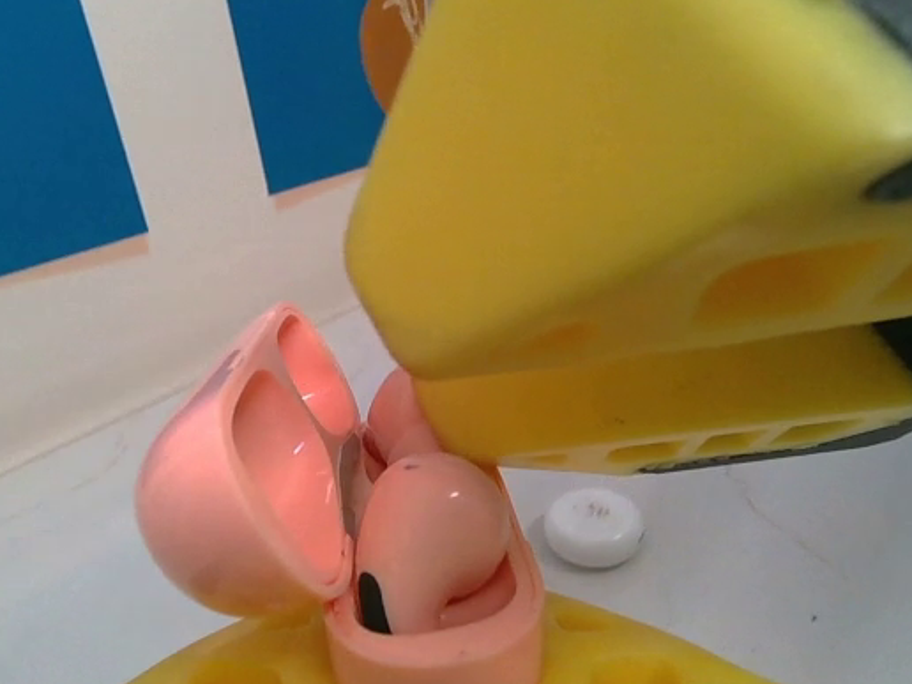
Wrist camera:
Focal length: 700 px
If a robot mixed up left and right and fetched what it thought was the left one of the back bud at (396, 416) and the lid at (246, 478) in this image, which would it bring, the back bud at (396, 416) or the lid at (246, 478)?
the back bud
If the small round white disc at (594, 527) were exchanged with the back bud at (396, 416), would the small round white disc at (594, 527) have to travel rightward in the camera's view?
no
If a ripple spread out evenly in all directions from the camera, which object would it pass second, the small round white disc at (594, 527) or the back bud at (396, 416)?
the small round white disc
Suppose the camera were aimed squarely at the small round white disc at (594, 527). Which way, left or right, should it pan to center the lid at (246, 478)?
left
